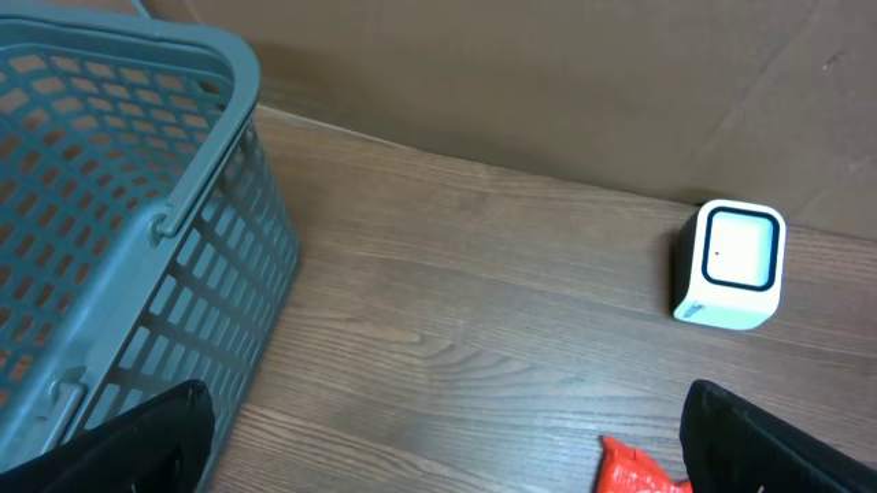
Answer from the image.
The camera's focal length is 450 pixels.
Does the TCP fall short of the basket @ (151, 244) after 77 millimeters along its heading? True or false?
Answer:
true
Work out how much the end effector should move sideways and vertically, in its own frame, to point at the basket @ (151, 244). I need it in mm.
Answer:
175 left and 43 down
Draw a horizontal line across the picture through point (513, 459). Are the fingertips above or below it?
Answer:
above
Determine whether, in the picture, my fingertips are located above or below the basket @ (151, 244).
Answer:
below
